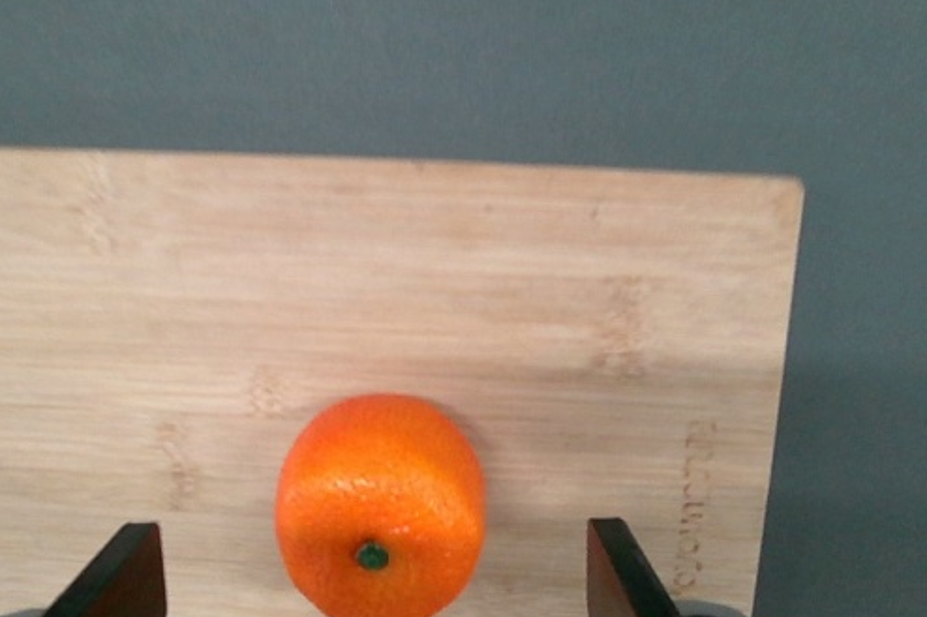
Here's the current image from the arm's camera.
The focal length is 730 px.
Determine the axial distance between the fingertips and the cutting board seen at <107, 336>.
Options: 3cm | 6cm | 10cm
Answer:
10cm
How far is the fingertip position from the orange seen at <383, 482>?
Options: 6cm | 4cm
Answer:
4cm
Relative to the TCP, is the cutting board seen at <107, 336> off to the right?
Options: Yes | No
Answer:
No
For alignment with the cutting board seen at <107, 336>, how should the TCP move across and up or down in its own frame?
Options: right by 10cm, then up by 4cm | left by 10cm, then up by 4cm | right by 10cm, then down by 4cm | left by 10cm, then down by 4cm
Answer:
left by 10cm, then up by 4cm
